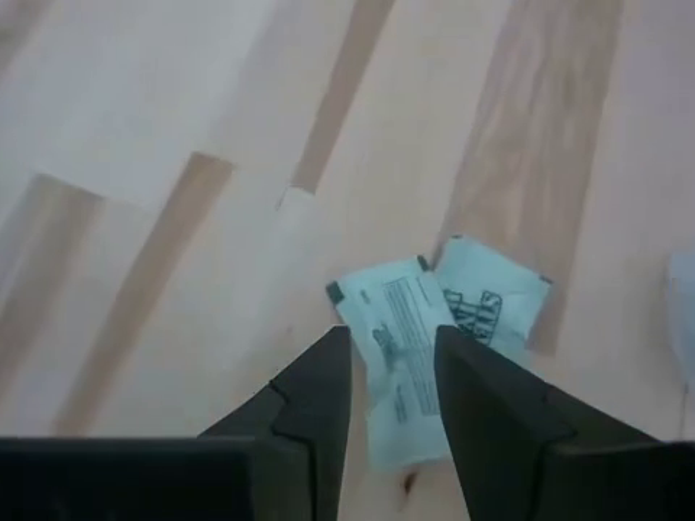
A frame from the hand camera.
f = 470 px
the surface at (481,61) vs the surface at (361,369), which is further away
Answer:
the surface at (481,61)
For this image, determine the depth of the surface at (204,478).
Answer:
about 3.5 cm
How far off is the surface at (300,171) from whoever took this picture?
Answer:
about 16.5 cm
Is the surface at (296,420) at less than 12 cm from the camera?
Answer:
yes
